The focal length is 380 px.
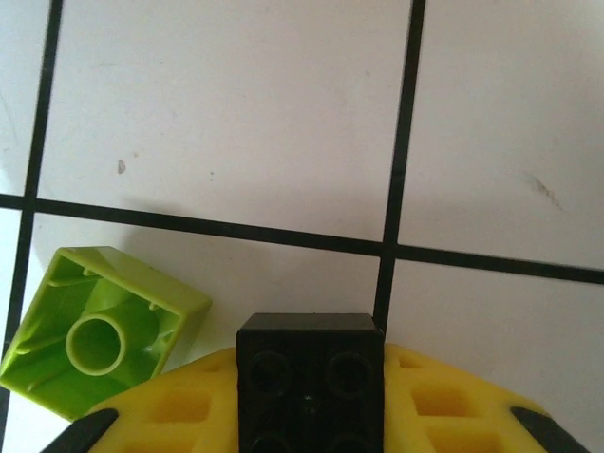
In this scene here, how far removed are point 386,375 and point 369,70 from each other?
0.07 m

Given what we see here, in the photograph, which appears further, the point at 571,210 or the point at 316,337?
the point at 571,210

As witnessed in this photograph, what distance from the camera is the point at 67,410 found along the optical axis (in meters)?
0.08

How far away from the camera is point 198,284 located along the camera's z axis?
0.10 m

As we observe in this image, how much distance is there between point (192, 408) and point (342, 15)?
0.330 ft

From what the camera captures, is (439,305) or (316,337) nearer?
(316,337)

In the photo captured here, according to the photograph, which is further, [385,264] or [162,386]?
[385,264]

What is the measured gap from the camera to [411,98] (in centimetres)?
9.8

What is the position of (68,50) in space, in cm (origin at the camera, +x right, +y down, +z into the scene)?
(-6.5, -4.9, 10.4)

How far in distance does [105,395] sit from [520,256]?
0.354 ft

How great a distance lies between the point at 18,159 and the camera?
0.10 meters

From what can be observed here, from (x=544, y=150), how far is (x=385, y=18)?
54 millimetres

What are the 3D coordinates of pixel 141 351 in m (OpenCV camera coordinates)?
(-0.039, 0.030, 0.089)

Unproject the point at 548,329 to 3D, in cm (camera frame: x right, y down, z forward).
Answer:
(6.3, 2.6, 9.5)

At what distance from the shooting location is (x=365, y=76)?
0.325ft

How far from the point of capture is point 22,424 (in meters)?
0.10

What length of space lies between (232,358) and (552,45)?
0.11 metres

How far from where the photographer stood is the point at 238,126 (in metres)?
0.10

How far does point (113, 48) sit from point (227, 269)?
0.07 metres

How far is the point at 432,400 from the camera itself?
0.07 meters

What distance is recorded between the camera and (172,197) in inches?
3.98
